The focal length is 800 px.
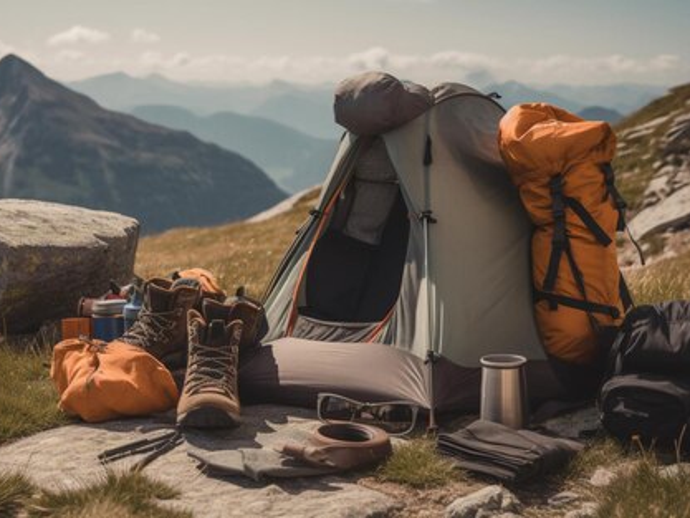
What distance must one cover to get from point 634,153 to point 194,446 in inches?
1018

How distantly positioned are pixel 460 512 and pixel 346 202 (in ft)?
14.0

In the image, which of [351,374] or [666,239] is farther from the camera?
[666,239]

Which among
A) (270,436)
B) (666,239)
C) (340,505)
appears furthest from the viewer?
(666,239)

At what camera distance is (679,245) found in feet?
59.0

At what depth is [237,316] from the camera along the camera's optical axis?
6735mm

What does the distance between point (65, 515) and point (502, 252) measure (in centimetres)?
435

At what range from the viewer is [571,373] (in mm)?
6747

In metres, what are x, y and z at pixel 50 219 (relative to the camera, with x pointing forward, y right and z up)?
(9.69, -3.61, 0.49)

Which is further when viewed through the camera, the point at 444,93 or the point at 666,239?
the point at 666,239

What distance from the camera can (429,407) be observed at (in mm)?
6181

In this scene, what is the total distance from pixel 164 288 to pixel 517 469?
3479 millimetres

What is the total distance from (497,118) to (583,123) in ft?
4.09

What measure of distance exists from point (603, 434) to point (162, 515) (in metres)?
3.28

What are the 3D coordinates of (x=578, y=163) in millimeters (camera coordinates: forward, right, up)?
(6643, 1898, 782)

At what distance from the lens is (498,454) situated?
5121 mm

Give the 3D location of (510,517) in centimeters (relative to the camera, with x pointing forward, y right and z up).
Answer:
(450, 91, -143)

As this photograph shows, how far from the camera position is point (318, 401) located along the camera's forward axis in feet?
20.8

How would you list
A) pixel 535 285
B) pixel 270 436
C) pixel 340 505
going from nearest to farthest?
pixel 340 505
pixel 270 436
pixel 535 285

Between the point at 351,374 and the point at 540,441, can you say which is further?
the point at 351,374

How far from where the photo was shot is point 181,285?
22.8 ft

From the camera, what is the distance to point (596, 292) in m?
6.70

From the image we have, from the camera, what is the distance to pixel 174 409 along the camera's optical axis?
6478mm
